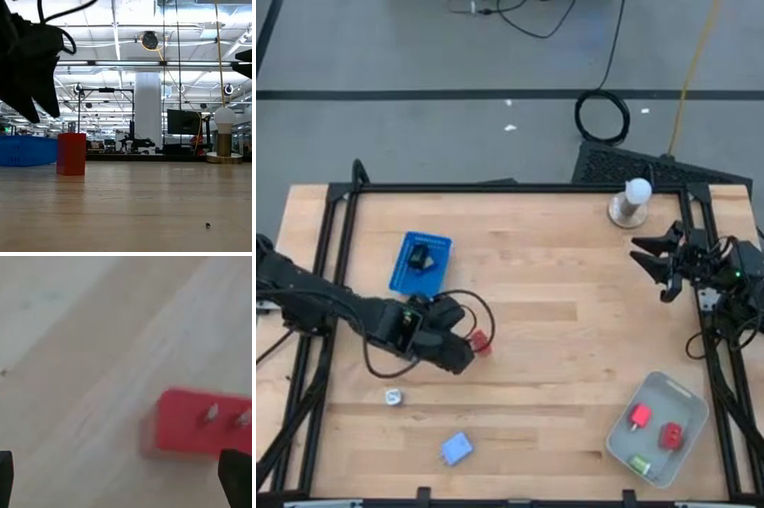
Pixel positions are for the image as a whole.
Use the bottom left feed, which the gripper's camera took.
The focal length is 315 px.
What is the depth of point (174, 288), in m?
0.212
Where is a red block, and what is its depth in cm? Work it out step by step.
Position in the image: (207, 425)
Edges: (205, 453), (212, 393)
Apparent size = sqrt((212 - 205)^2 + (453 - 393)^2) = 60 px
Real size: about 2.6 cm
Distance from the camera = focal length * real size / apparent size = 315 * 2.6 / 60 = 13.7 cm
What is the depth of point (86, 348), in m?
0.202
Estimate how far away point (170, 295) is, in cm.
21.1
